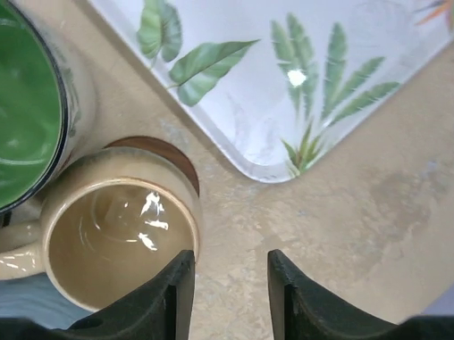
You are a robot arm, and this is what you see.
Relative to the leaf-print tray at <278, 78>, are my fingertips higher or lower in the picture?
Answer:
In the picture, the fingertips appear lower than the leaf-print tray at <278, 78>.
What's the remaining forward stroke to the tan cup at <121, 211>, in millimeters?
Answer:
Approx. 96 mm.
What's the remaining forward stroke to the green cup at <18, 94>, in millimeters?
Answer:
Approx. 129 mm.
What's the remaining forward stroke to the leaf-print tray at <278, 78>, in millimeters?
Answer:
Approx. 176 mm.
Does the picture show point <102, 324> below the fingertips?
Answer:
Yes.
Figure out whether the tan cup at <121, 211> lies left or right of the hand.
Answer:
Going by the photo, left.
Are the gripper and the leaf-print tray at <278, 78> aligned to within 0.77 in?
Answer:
no
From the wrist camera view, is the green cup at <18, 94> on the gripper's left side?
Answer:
yes
